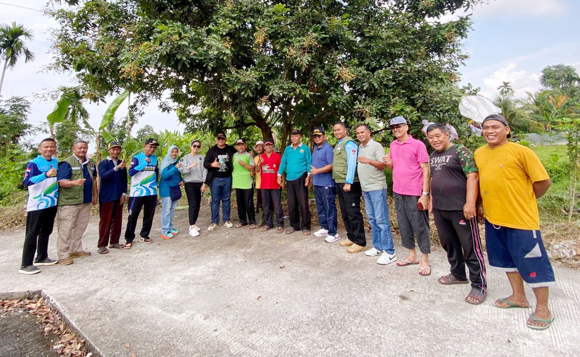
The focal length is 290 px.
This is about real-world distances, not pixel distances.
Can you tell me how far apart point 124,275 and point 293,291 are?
2174mm

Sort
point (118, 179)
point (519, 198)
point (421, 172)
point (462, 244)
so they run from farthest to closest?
point (118, 179)
point (421, 172)
point (462, 244)
point (519, 198)

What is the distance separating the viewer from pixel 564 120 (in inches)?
188

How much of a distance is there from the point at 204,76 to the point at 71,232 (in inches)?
136

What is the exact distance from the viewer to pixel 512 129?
11.8 m

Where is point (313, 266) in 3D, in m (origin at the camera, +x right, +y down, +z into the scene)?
(0.30, 1.12, 3.68)

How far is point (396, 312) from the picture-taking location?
259cm

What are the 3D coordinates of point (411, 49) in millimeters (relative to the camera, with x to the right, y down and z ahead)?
(2218, -2350, 5285)

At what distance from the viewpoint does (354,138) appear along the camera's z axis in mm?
7262

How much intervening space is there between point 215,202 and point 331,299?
11.3ft

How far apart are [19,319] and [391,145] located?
4451 mm

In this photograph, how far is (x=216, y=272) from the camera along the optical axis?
3615 millimetres

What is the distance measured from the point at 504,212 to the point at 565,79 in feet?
188

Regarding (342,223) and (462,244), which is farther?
(342,223)

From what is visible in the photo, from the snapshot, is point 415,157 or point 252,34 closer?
point 415,157

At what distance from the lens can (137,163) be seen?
4.70 metres

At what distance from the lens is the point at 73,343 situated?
246 cm

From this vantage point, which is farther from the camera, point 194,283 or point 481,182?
point 194,283

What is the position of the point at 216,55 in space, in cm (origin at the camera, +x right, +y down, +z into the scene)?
(-115, -193, 454)

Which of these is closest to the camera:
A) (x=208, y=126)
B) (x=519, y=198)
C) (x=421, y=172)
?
(x=519, y=198)

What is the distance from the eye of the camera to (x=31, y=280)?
3.53m

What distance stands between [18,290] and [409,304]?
4.20 m

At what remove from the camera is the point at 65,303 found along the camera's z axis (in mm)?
2943
